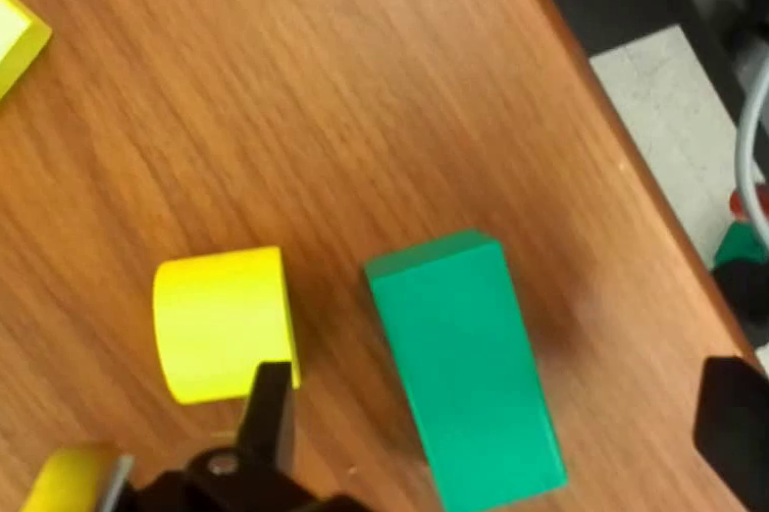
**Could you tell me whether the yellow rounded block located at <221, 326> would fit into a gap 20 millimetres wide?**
Nope

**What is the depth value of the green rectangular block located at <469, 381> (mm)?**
176 millimetres

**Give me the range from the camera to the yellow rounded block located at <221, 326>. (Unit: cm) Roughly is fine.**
18 centimetres

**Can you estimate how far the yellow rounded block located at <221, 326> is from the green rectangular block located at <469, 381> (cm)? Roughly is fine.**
6 centimetres

